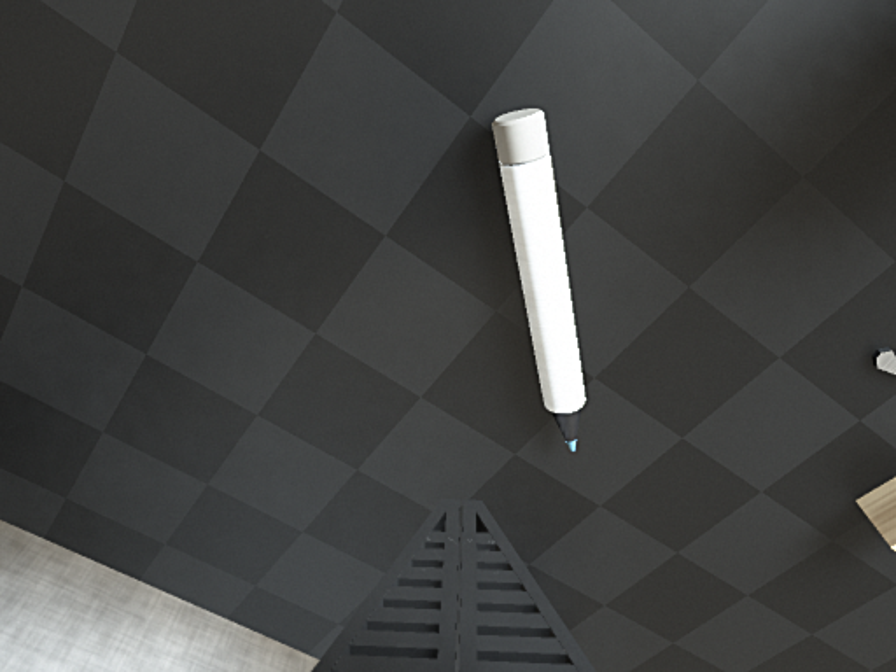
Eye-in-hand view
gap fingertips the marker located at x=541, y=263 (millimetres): 94
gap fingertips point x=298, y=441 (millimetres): 143
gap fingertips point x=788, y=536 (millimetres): 214
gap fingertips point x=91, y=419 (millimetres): 195
